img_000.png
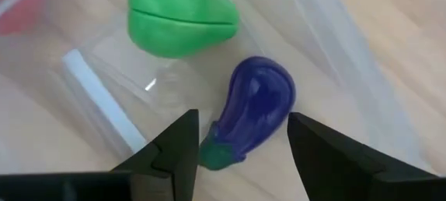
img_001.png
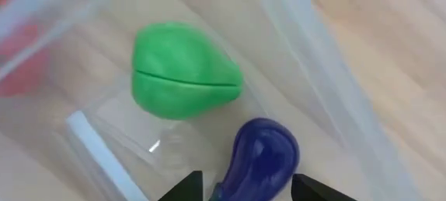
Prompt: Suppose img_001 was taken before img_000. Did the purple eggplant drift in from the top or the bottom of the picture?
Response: the bottom

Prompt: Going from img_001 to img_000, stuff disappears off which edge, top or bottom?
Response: top

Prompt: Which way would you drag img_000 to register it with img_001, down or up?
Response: down

